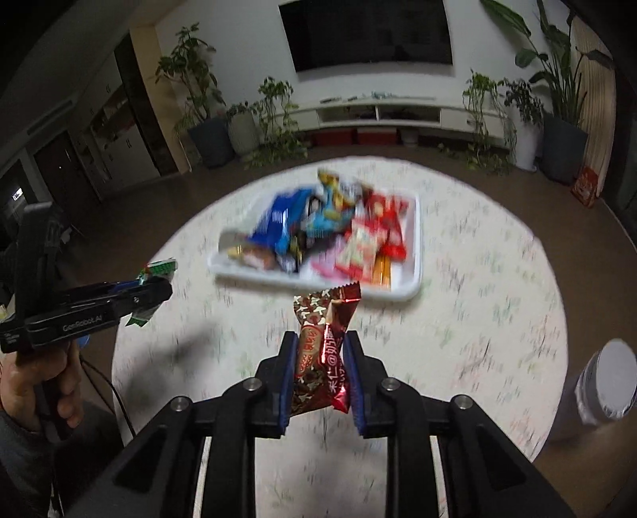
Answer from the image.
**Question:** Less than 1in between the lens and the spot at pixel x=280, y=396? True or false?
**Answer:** False

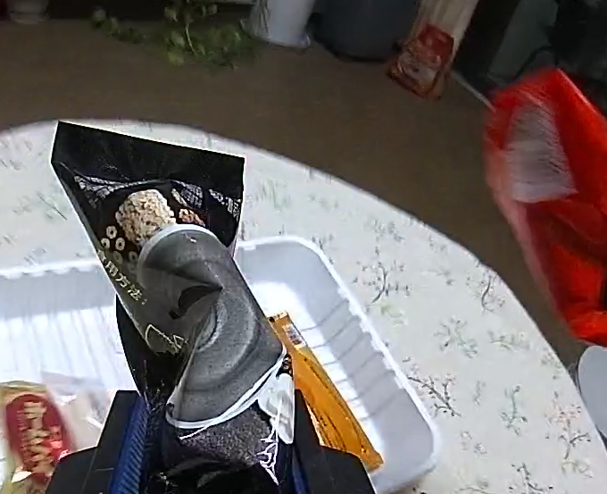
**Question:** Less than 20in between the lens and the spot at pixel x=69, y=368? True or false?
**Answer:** True

